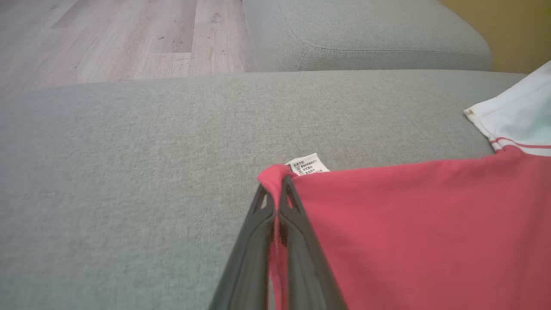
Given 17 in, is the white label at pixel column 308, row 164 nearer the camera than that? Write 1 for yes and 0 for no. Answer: 1
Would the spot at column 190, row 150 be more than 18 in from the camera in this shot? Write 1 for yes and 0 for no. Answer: 0
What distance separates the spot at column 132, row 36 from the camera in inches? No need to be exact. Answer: 39 in
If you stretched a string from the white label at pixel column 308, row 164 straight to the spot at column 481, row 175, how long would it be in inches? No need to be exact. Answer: 6 in
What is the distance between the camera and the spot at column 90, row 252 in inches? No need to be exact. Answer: 5 in
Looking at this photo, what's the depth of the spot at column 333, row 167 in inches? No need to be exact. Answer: 7 in
